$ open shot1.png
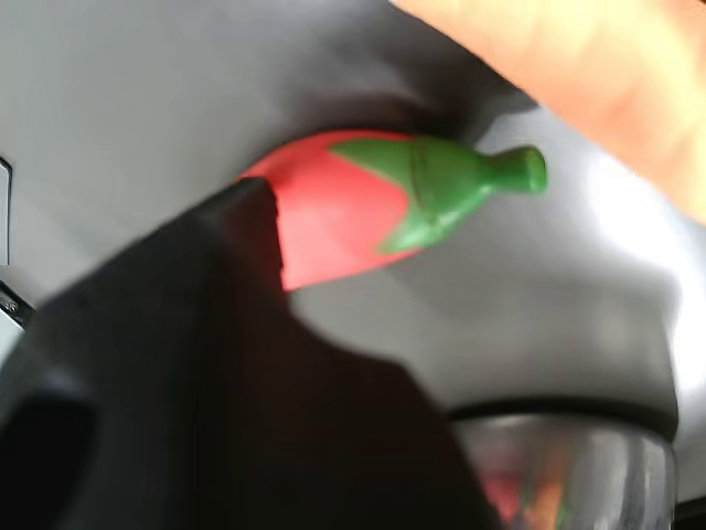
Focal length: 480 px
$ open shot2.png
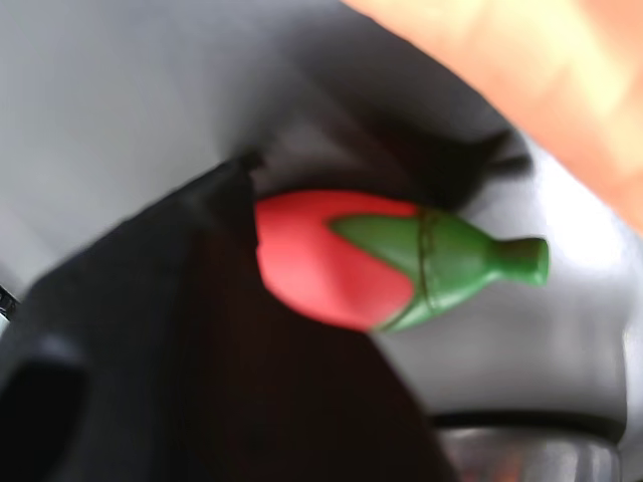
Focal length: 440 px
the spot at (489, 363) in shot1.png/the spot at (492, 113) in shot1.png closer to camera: the spot at (492, 113) in shot1.png
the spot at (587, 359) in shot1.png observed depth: 181 mm
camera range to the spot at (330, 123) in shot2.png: 104 mm
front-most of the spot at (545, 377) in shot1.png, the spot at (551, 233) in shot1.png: the spot at (551, 233) in shot1.png
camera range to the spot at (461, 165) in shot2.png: 100 mm
